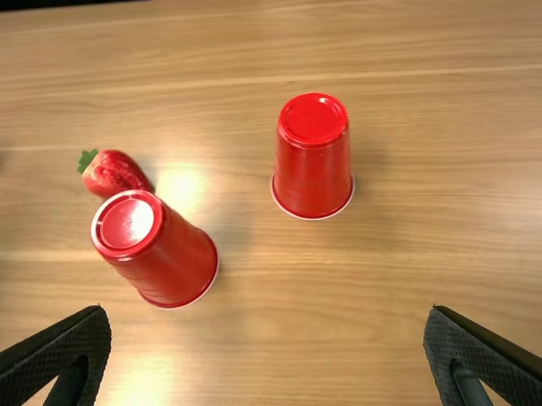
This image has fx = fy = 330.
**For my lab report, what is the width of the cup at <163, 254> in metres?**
The cup at <163, 254>: about 0.070 m.

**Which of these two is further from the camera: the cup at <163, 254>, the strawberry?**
The strawberry, I'd say.

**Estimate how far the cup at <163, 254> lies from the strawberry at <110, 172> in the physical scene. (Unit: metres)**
Straight line: 0.167 m.

